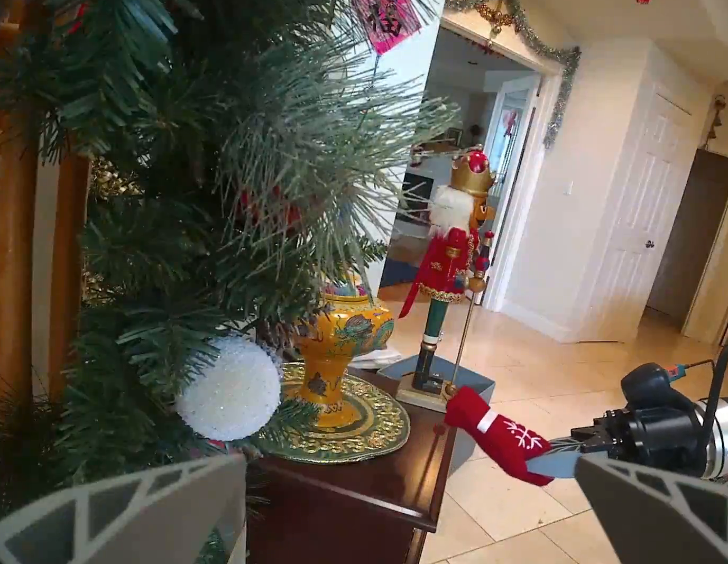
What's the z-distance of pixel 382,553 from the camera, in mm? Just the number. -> 513
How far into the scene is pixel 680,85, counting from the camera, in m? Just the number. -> 3.629
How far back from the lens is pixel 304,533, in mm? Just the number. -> 532
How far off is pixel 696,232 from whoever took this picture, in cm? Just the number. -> 491.4
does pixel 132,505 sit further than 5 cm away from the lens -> Yes
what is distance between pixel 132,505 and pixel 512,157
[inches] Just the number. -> 169.5
